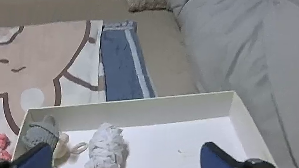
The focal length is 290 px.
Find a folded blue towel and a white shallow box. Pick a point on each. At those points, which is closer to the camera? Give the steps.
Folded blue towel: at (123, 62), depth: about 56.9 cm
White shallow box: at (134, 107), depth: about 41.9 cm
Comparison: 41.9 < 56.9
Closer to the camera: white shallow box
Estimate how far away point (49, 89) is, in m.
0.511
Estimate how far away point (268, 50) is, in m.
0.415
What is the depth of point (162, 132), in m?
0.424
